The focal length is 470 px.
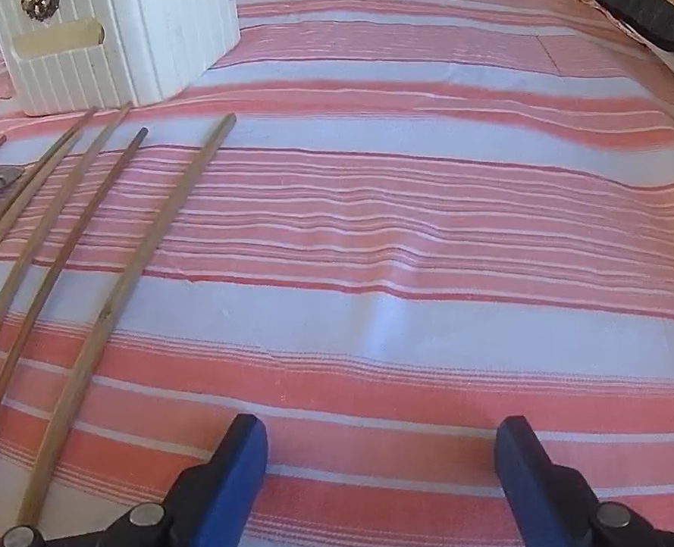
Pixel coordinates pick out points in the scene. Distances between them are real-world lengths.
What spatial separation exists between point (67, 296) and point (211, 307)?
64mm

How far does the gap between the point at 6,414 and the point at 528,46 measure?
14.56 inches

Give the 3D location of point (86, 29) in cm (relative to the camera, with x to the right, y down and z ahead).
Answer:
(-15.3, -14.7, 22.3)

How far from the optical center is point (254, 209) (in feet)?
0.61

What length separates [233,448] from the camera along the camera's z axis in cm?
9.7

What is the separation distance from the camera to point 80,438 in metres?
0.12

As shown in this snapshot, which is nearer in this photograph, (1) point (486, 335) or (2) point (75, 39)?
(1) point (486, 335)

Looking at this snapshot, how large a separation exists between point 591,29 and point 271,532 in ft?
1.46

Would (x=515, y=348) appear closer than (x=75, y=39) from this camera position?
Yes

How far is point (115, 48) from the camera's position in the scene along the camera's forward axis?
231 mm

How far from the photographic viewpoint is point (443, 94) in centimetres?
24.1

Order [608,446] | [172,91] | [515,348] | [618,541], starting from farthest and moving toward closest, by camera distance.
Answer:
[172,91], [515,348], [608,446], [618,541]

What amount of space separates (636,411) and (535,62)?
245mm

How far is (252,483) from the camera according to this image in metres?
0.10

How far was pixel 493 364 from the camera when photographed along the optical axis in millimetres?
131

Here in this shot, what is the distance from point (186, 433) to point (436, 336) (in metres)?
0.08

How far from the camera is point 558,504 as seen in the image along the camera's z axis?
72 mm

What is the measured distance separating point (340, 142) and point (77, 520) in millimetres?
187

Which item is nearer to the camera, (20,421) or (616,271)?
(20,421)

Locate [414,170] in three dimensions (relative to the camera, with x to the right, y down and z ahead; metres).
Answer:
(0.033, -0.044, 0.196)

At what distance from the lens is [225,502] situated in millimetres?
82

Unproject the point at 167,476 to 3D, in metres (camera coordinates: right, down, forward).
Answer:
(-0.048, 0.055, 0.114)

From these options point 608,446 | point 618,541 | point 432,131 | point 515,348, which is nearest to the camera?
point 618,541
